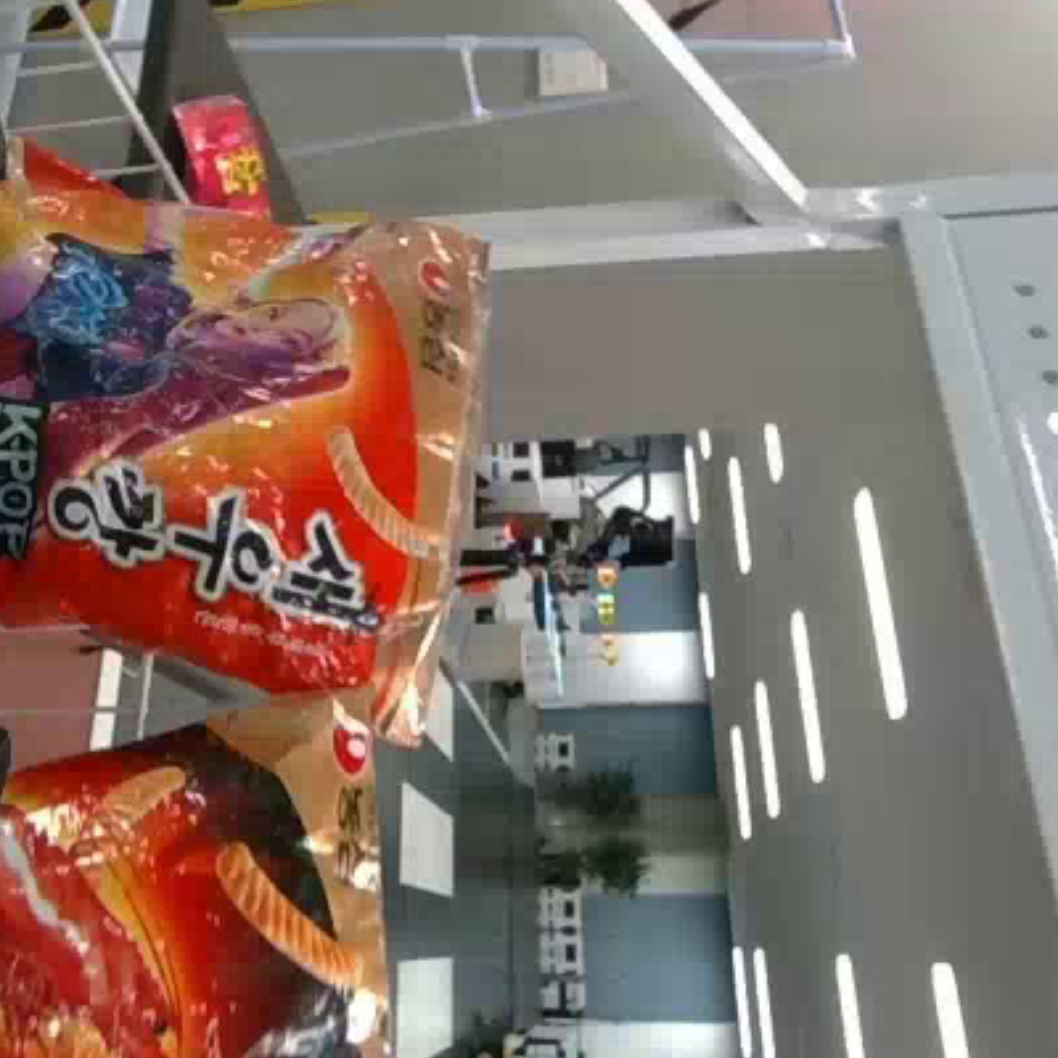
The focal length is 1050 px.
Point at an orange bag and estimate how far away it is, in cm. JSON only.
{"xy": [43, 400], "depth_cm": 27.3}
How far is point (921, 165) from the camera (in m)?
1.606
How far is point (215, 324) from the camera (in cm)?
30.5
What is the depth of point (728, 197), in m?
0.362
